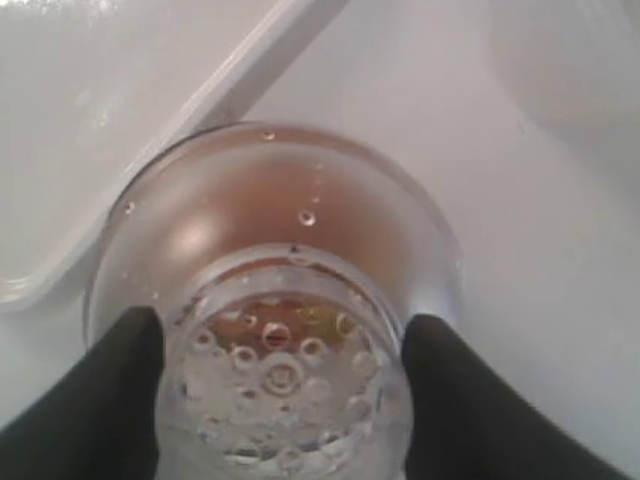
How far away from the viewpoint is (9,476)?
0.073 meters

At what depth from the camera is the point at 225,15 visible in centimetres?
32.4

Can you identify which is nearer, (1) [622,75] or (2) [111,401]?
(2) [111,401]

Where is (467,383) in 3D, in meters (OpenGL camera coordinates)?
(0.019, -0.018, -0.096)

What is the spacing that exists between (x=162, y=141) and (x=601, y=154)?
0.643 ft

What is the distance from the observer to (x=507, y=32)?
330 millimetres

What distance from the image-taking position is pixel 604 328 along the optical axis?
0.343 meters

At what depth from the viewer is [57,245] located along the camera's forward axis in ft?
1.086

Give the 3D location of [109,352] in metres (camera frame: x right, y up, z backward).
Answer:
(-0.029, -0.015, -0.100)

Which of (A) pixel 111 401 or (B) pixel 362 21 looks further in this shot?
(B) pixel 362 21

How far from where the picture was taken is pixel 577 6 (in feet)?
1.081

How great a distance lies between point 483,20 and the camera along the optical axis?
32.9cm

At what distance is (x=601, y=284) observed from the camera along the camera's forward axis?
34.1cm

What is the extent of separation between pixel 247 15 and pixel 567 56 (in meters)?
0.143

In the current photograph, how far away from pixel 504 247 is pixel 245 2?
0.160 m

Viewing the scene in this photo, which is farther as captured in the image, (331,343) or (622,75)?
(622,75)

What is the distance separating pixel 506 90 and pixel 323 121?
82mm

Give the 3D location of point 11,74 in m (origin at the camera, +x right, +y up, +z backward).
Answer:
(-0.140, 0.075, -0.325)

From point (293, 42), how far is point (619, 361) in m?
0.204

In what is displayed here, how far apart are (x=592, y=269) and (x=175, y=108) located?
20.0 cm

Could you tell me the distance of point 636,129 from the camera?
0.335 metres
